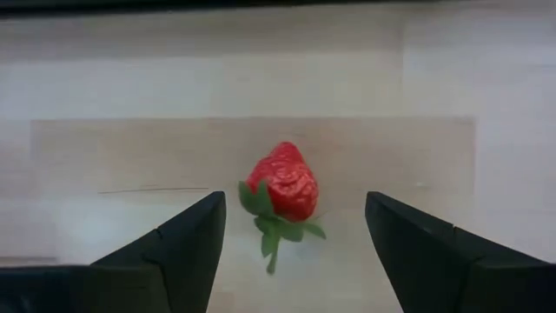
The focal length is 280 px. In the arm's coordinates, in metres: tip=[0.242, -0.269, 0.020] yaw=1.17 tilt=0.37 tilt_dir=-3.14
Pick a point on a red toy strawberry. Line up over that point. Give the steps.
Red toy strawberry: pixel (279, 190)
Going straight down, the gripper lands at: (305, 202)
Offset right in the picture ~ -0.010 m
Offset up in the picture ~ 0.004 m
Picture right, in the arm's axes = (cos(yaw), sin(yaw)) = (cos(1.17), sin(1.17)) = (0.390, 0.921)
Picture up, in the arm's axes = (-sin(yaw), cos(yaw)) = (-0.921, 0.390)
Move = offset right * picture right + offset up * picture up = -0.010 * (0.390, 0.921) + 0.004 * (-0.921, 0.390) = (-0.008, -0.008) m
Goal = tip + move = (0.242, -0.269) + (-0.008, -0.008) = (0.234, -0.277) m
Distance to move = sqrt((-0.008)**2 + (-0.008)**2) = 0.011 m
Already lined up (within 0.02 m)? 0.011 < 0.02, so yes
